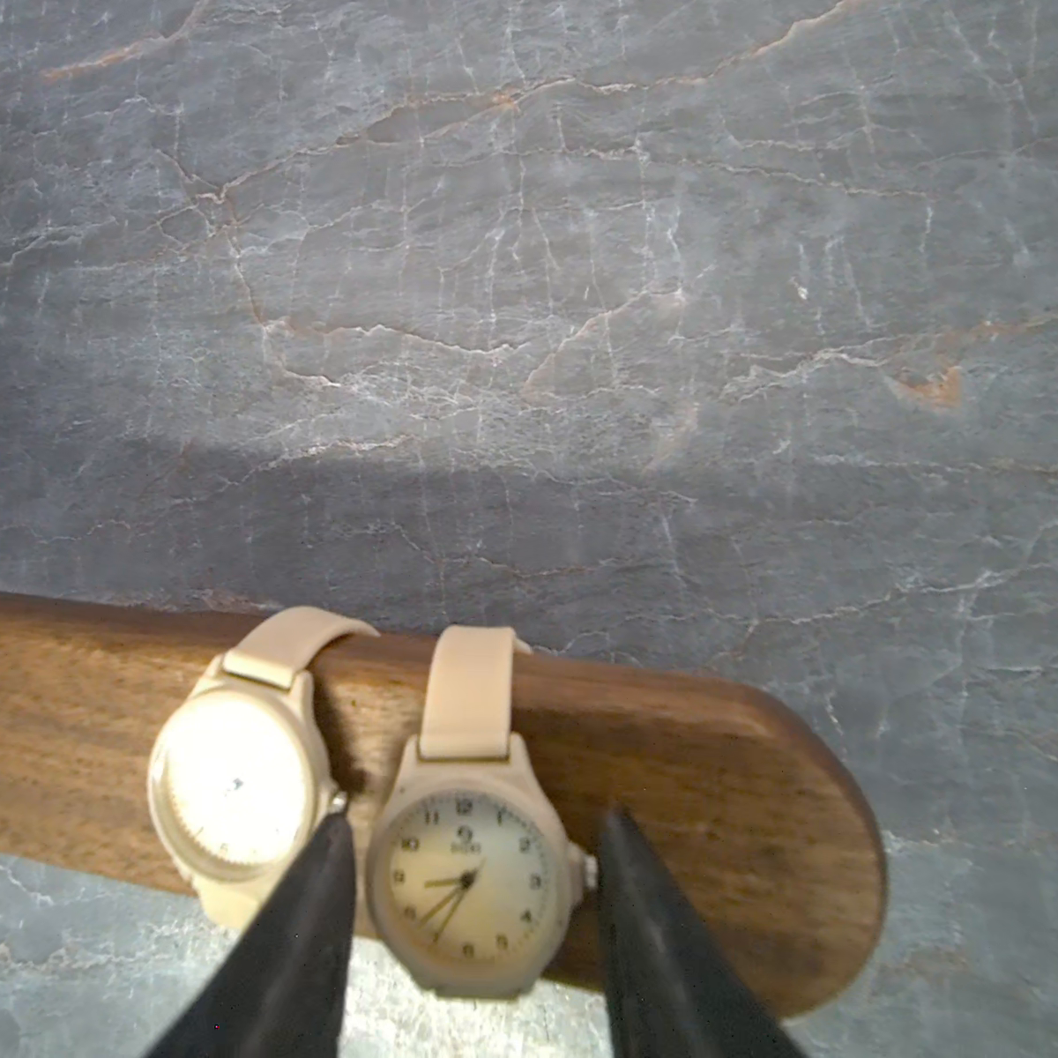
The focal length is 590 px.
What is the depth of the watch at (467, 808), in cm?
8.2
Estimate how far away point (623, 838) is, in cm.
8.5
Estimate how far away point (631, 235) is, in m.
0.209
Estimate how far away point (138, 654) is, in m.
0.113
